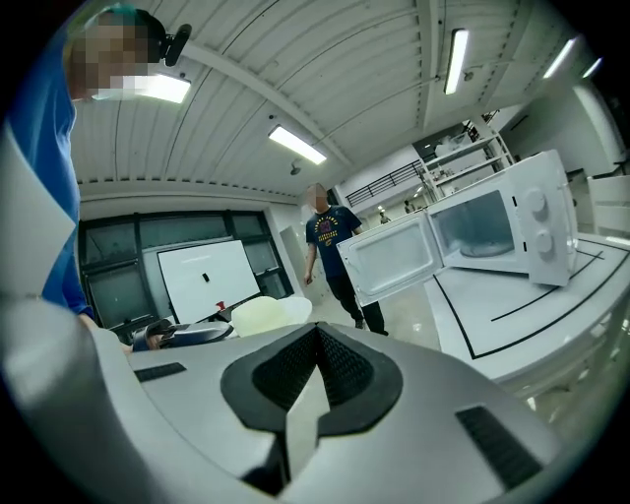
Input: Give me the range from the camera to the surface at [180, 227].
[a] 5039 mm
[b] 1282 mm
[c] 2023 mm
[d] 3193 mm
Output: c
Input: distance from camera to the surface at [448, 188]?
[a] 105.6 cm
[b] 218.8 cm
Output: b
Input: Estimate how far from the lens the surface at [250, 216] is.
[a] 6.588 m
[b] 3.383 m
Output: b
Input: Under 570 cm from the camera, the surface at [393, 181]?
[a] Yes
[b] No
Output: a
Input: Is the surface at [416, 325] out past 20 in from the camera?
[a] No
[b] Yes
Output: b
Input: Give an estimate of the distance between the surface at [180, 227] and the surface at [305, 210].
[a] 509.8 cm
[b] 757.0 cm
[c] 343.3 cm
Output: c
